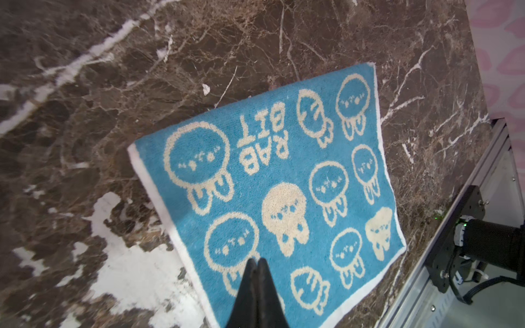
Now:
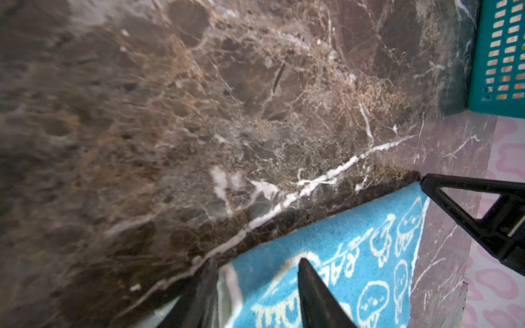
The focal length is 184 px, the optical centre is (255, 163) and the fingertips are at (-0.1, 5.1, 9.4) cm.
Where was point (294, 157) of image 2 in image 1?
[16, 49]
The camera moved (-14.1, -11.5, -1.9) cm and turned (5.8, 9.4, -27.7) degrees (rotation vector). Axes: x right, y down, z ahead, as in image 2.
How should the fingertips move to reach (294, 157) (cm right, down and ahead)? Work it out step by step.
Match in image 1: (16, 49)
Lens distortion: small
With the camera's turn undone = (16, 49) rotated by (-5.8, -9.4, 27.7) degrees = (42, -63)
Shift in x = 42 − 294 = -252 px
Pixels from centre = 42 − 255 = -213 px
Depth = (focal length × move right − pixels from centre × move ahead) / shift = (184 × (-14.1) − (-213) × (-1.9)) / (-252) = (-2594.4 − 404.7) / (-252) = -2999.1 / (-252) = 11.9 cm
Right of the camera = (x − centre x) × depth / focal length = (294 − 255) × 11.9 / 184 = 2.5 cm
Down from the camera = (y − centre y) × depth / focal length = (157 − 163) × 11.9 / 184 = -0.4 cm
Offset = (right, down, depth) − fingertips = (2.5, -0.4, 11.9) − (-0.1, 5.1, 9.4) = (2.6, -5.5, 2.5) cm
Would closing now pinch that exact spot? no
